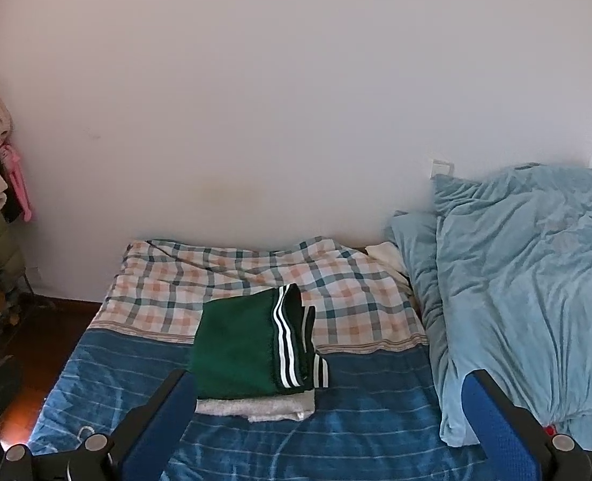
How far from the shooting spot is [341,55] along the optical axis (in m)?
0.889

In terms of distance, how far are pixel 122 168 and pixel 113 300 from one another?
0.511 meters

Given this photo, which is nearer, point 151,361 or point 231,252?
point 151,361

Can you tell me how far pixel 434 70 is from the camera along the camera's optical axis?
870 mm

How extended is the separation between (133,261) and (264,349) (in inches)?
29.74

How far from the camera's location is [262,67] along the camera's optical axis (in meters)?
0.934

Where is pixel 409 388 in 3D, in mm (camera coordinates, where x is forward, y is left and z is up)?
(739, -287, -376)

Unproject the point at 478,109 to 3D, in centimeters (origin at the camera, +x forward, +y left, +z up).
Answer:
(91.3, -59.2, 45.8)

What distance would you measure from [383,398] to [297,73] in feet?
3.170

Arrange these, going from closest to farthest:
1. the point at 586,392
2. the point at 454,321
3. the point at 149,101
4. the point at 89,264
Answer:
the point at 586,392 → the point at 454,321 → the point at 149,101 → the point at 89,264

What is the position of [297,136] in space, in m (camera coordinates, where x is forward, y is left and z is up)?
(1.052, 0.001, 0.344)

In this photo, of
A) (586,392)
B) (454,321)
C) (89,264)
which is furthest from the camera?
(89,264)

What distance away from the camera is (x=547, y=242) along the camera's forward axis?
2.646ft

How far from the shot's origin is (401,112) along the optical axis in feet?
3.168

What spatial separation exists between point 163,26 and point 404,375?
1.304 m

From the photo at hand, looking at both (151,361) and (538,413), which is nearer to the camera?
(538,413)

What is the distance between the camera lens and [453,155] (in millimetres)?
1018

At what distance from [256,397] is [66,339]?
1359 mm

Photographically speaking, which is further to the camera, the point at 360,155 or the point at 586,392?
the point at 360,155

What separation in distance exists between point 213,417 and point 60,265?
1372 millimetres

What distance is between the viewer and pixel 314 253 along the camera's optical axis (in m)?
1.173

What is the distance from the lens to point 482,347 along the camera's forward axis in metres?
0.668

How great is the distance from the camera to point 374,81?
0.923 meters
